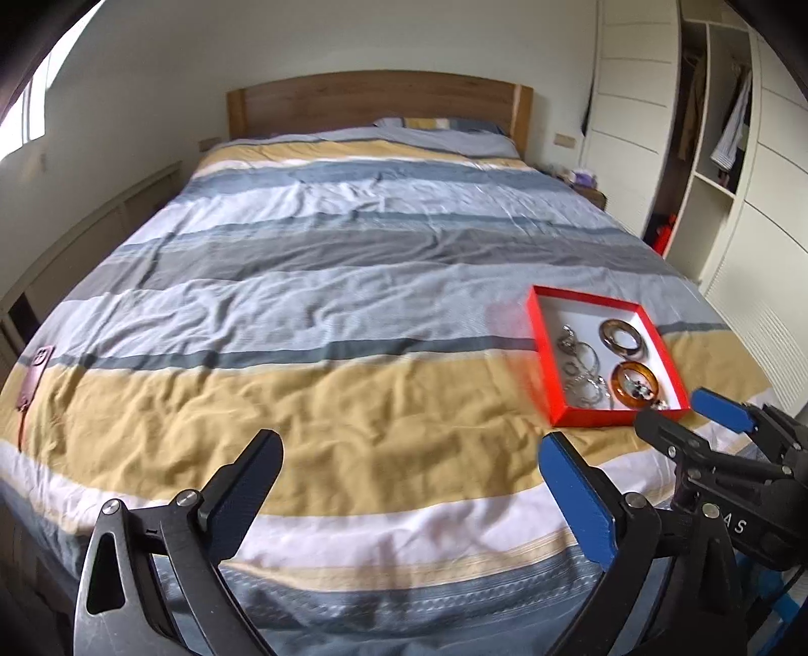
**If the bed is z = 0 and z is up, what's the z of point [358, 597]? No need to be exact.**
2 centimetres.

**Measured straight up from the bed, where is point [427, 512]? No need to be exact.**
0 centimetres.

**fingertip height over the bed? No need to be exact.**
14 centimetres.

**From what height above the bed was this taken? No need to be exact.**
26 centimetres.

